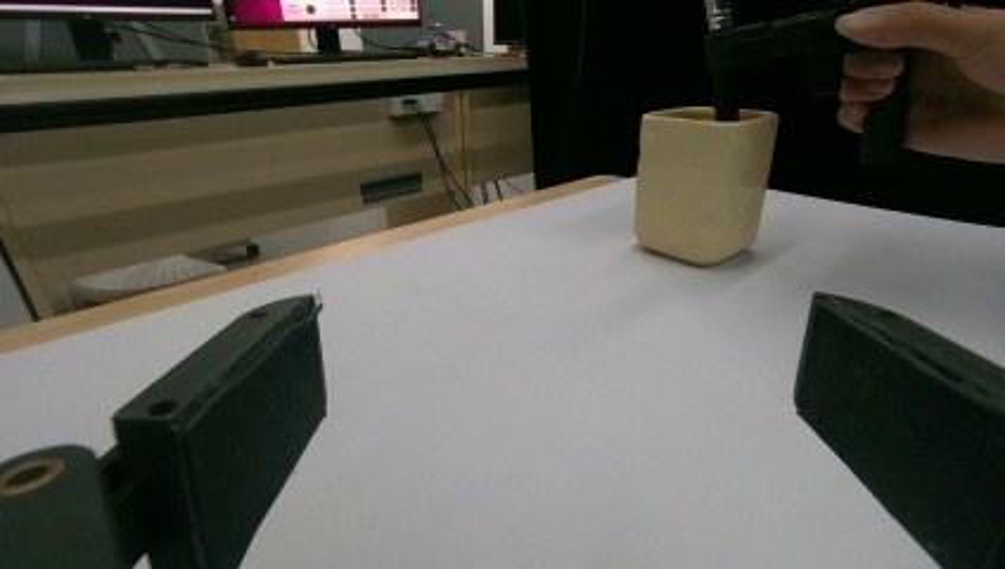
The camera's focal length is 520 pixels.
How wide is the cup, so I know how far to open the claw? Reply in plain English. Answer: Roughly 94 mm.
